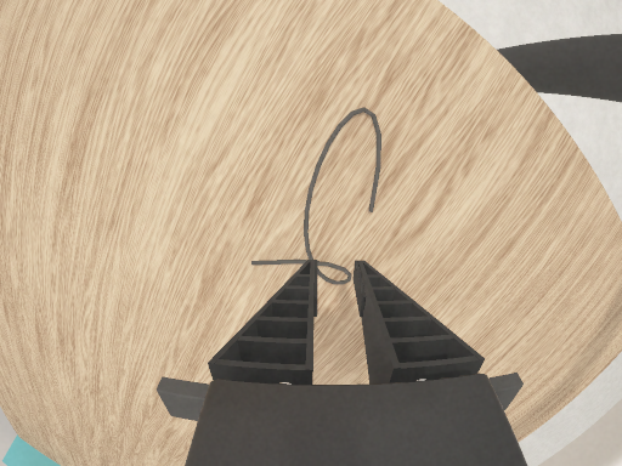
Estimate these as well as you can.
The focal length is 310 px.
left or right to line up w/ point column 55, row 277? Left.
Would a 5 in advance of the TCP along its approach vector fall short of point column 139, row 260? Nope.
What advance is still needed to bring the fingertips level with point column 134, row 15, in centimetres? 7.6 cm.
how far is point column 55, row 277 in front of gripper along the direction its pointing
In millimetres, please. 75 mm.
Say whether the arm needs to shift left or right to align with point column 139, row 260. Left.
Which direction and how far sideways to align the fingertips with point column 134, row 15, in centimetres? 14.0 cm left.
